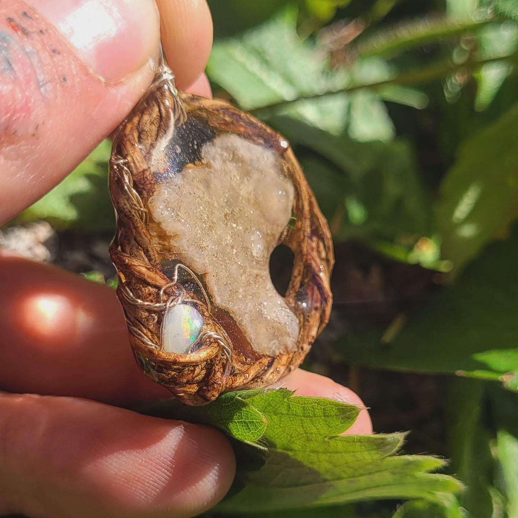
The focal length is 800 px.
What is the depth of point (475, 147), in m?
0.16
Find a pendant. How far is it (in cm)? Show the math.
Location: (213, 245)
Opposite edges: (164, 64), (244, 388)
Apparent size = √((244 − 164)² + (388 − 64)²) = 334 px
Actual size ≈ 4.8 cm
Distance from the camera = focal length × actual size / apparent size = 800 × 4.8 / 334 = 11.5 cm
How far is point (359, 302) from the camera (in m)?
0.17
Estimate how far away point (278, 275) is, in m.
0.17
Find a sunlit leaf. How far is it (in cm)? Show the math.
Location: (308, 454)
Opposite edges: (148, 413), (459, 488)
Apparent size = √((459 − 148)² + (488 − 413)²) = 320 px
Actual size ≈ 4.7 cm
Distance from the camera = focal length × actual size / apparent size = 800 × 4.7 / 320 = 11.8 cm
